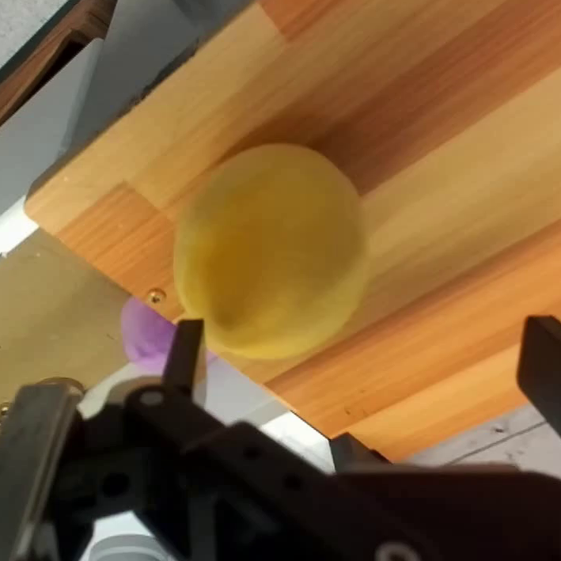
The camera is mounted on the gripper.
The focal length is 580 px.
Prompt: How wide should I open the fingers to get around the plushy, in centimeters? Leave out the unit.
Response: 6.0

